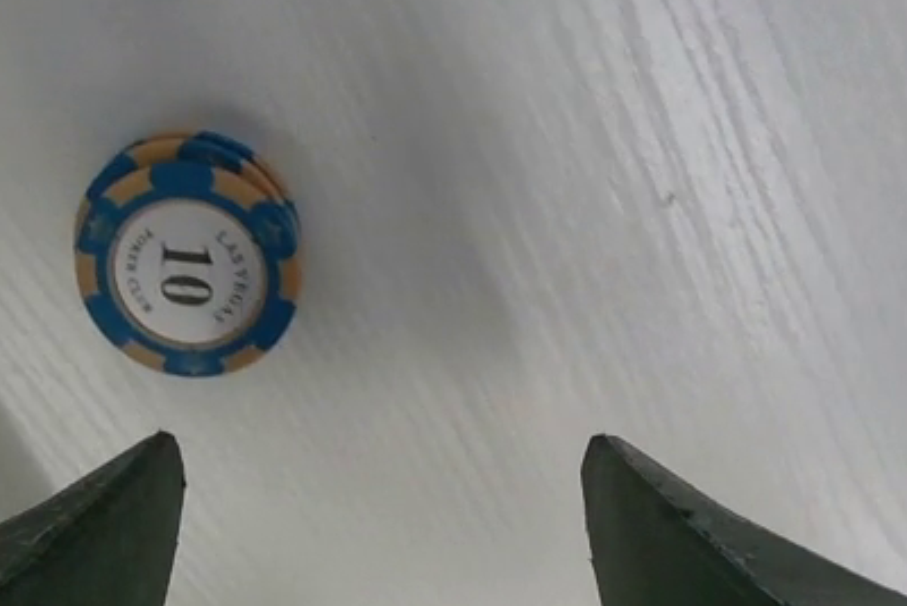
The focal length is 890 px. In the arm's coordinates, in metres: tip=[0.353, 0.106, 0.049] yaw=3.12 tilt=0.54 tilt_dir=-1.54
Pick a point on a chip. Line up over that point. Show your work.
Chip: at (187, 257)
Where the gripper would land: (390, 388)
Offset right in the image: about -0.035 m
Offset up in the image: about 0.030 m
Image right, in the arm's axes = (cos(yaw), sin(yaw)) = (cos(3.12), sin(3.12)) = (-1.000, 0.022)
Image up, in the arm's axes = (-sin(yaw), cos(yaw)) = (-0.022, -1.000)
Move = offset right * image right + offset up * image up = -0.035 * (-1.000, 0.022) + 0.030 * (-0.022, -1.000) = (0.034, -0.031) m
Target = tip + move = (0.353, 0.106) + (0.034, -0.031) = (0.387, 0.075) m
Distance to move = sqrt(0.034^2 + (-0.031)^2) = 0.046 m
Lined up before moving (within 0.02 m)? 0.046 >= 0.02, so no
